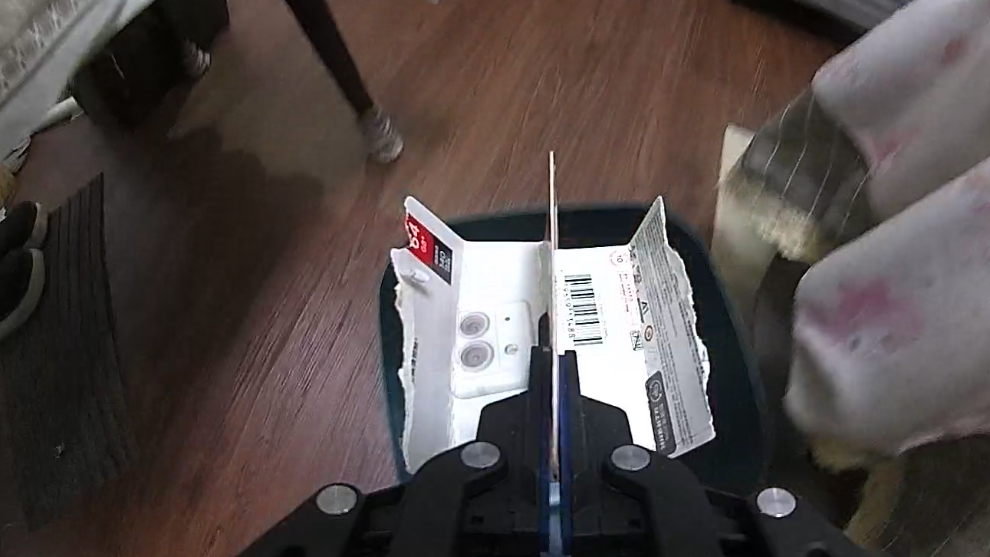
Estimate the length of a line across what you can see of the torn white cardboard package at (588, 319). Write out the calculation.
Real size ~ 7.8 cm
Opposite edges: (403, 331), (694, 313)
Size in pixels = sqrt((694 - 403)**2 + (331 - 313)**2) = 292 px
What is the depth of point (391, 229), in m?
0.608
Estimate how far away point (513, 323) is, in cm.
13.7
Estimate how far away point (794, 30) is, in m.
1.002
